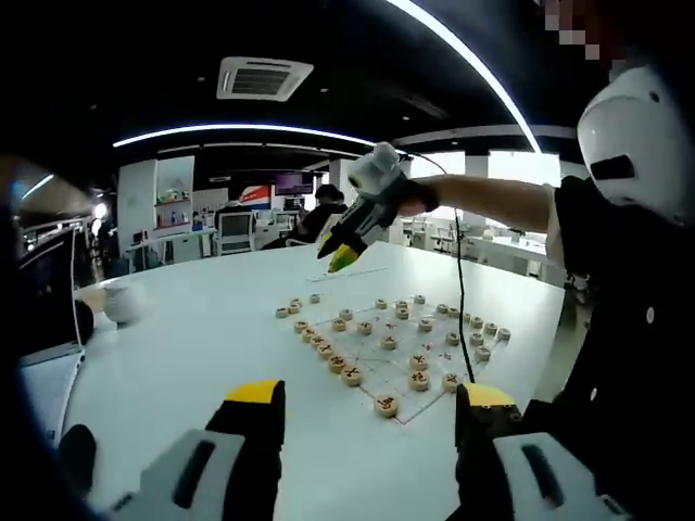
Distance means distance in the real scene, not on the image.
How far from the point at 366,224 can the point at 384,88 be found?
10.815 ft

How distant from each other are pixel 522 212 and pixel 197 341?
59.2 cm

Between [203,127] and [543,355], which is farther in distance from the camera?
[203,127]

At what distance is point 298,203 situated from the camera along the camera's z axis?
125.60 inches

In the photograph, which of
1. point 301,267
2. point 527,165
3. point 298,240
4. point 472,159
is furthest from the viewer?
point 472,159

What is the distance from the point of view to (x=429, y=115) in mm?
3100

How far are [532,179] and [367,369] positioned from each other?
15.629ft

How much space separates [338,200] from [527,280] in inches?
73.31

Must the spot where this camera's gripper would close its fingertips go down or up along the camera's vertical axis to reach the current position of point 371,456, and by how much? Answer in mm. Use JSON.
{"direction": "down", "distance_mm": 111}

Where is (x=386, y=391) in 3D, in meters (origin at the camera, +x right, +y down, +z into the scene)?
(0.026, 0.134, 0.252)

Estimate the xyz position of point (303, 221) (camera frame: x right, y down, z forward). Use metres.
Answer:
(-0.570, -0.543, 2.053)

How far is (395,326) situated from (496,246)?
213.8 centimetres

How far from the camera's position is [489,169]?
3.812 meters

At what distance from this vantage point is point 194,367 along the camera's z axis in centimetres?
24.6

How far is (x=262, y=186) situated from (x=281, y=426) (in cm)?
670.6

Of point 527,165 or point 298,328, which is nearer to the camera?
point 298,328

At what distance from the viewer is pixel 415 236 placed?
458.2 cm

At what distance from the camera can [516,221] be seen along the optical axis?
1.040 ft

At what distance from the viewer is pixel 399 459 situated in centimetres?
15.9

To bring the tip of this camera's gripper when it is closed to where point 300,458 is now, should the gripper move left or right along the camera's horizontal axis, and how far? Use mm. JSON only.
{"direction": "left", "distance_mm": 55}

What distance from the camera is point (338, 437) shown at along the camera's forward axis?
7.23 inches

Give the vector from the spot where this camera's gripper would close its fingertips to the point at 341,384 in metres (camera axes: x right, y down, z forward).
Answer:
(-0.025, 0.079, 0.137)

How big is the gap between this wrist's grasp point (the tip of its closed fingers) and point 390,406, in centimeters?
12.7

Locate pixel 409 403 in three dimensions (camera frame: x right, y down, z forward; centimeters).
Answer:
(5.3, 14.2, 23.2)

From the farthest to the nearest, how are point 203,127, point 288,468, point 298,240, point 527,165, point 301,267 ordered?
point 527,165 → point 203,127 → point 298,240 → point 301,267 → point 288,468

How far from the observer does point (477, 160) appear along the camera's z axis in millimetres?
3932

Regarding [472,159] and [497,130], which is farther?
[472,159]
